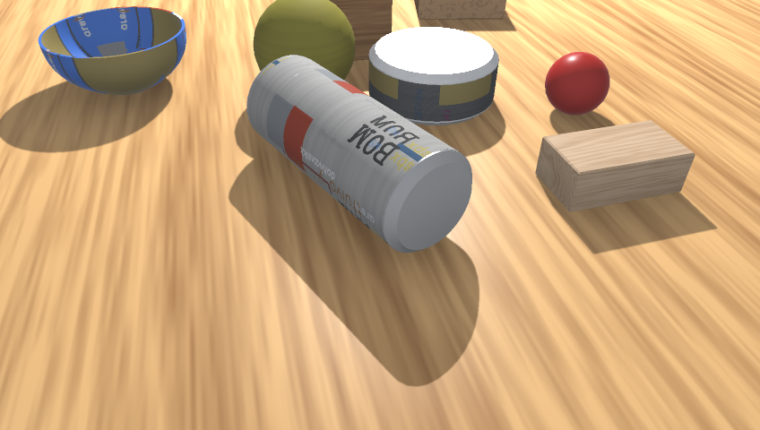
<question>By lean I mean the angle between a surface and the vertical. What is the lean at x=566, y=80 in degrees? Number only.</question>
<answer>26</answer>
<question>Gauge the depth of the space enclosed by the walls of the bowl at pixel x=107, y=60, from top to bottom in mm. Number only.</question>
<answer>31</answer>
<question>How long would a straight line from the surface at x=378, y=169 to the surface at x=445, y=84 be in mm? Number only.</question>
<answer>122</answer>
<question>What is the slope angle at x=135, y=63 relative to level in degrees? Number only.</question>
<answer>84</answer>
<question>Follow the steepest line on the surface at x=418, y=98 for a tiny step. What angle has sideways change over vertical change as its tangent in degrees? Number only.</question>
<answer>0</answer>
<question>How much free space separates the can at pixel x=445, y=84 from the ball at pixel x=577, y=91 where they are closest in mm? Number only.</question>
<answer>31</answer>
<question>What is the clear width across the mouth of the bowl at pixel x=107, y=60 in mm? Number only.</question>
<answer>88</answer>
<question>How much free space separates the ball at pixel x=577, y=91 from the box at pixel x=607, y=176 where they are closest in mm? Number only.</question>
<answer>41</answer>
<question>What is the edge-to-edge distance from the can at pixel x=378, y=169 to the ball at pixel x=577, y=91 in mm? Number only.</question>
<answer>120</answer>
